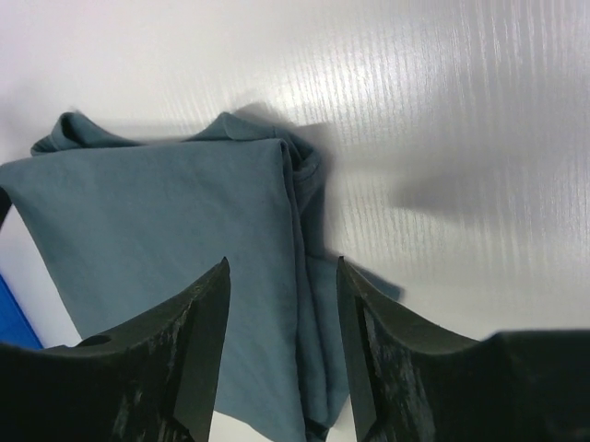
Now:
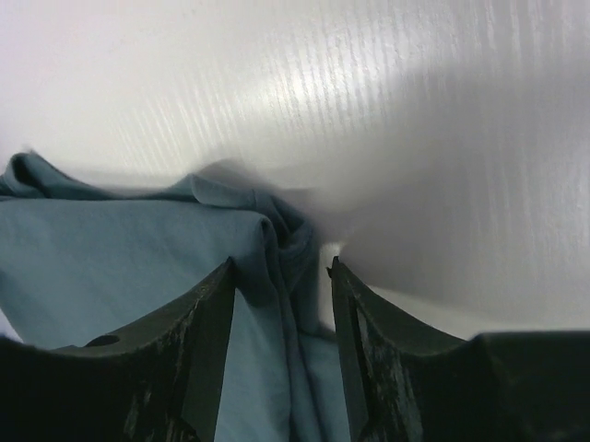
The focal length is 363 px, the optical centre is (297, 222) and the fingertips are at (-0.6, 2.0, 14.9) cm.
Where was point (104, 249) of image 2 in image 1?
[142, 186]
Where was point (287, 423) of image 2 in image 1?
[293, 339]
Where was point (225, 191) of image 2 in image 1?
[251, 126]
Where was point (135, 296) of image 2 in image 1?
[165, 227]
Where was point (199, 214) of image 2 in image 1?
[227, 147]
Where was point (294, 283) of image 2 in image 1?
[305, 203]
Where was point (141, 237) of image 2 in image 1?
[174, 172]
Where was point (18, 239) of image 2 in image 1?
[66, 181]
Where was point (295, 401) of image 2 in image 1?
[301, 319]
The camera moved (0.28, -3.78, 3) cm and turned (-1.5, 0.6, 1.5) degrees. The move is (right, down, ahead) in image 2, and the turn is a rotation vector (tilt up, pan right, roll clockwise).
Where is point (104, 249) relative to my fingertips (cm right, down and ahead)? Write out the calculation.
Match in image 1: (142, 186)
Lens distortion: small
Corrected for the turn = (142, 186) rotated by (1.5, -0.6, -1.5) degrees = (136, 180)
Shift in y = 180 - 249 = -69 px
Pixels from centre = 180 - 222 = -42 px
Depth = (focal length * move down - pixels from centre * move ahead) / shift = (363 * (-3.78) - (-42) * 3) / (-69) = (-1372.14 - (-126)) / (-69) = -1246.14 / (-69) = 18.1 cm
Right of the camera = (x - centre x) * depth / focal length = (104 - 297) * 18.1 / 363 = -9.6 cm
Down from the camera = (y - centre y) * depth / focal length = (249 - 222) * 18.1 / 363 = 1.3 cm
Offset = (right, down, depth) - fingertips = (-9.6, 1.3, 18.1) - (-0.6, 2.0, 14.9) = (-9.0, -0.7, 3.2) cm
Between the fingers? no
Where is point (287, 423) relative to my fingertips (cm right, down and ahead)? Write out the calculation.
Match in image 1: (293, 339)
Lens distortion: small
Corrected for the turn = (293, 339) rotated by (1.5, -0.6, -1.5) degrees = (292, 329)
Shift in y = 329 - 423 = -94 px
Pixels from centre = 329 - 222 = 107 px
Depth = (focal length * move down - pixels from centre * move ahead) / shift = (363 * (-3.78) - 107 * 3) / (-94) = (-1372.14 - 321) / (-94) = -1693.14 / (-94) = 18.0 cm
Right of the camera = (x - centre x) * depth / focal length = (287 - 297) * 18.0 / 363 = -0.5 cm
Down from the camera = (y - centre y) * depth / focal length = (423 - 222) * 18.0 / 363 = 10.0 cm
Offset = (right, down, depth) - fingertips = (-0.5, 10.0, 18.0) - (-0.6, 2.0, 14.9) = (0.1, 8.0, 3.1) cm
Between the fingers? no
